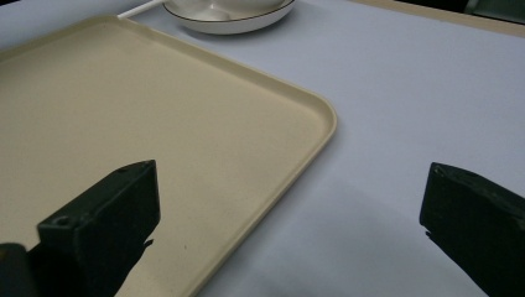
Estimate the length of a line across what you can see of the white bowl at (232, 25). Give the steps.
Actual span: about 12.7 cm
Edge pixels: (176, 18), (283, 17)
Span in the image = sqrt((283 - 176)^2 + (18 - 17)^2) = 107 px
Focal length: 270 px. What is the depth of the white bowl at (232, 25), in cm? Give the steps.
Distance from the camera = focal length * actual span / span in the image = 270 * 12.7 / 107 = 32.0 cm
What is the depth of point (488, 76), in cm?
25.7
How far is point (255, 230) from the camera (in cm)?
16.9
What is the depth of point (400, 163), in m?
0.196
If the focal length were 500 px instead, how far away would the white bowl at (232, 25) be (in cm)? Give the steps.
Distance from the camera = focal length * actual span / span in the image = 500 * 12.7 / 107 = 59.3 cm
